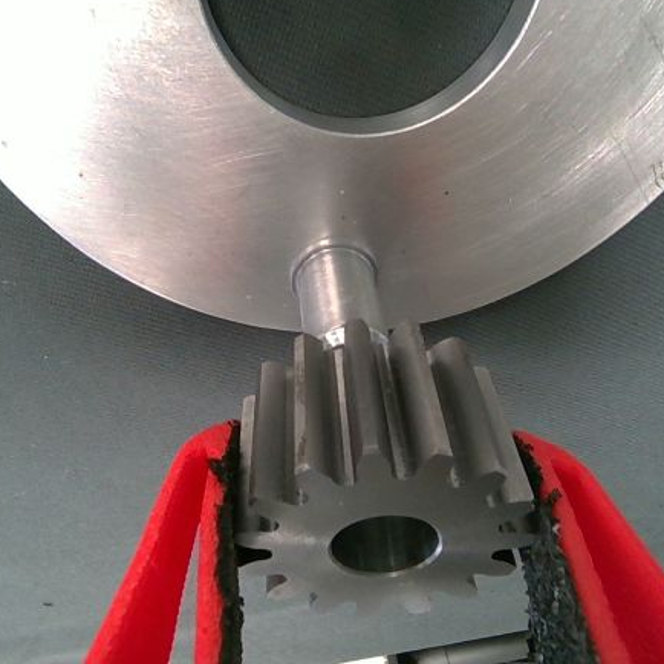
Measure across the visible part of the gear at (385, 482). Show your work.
Real size ≈ 4.0 cm
Edges: (381, 602), (391, 332)
Size in the image = √((391 − 381)² + (602 − 332)²) = 270 px
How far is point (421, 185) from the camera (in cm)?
10.5
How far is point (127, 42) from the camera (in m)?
0.087
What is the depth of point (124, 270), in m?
0.110
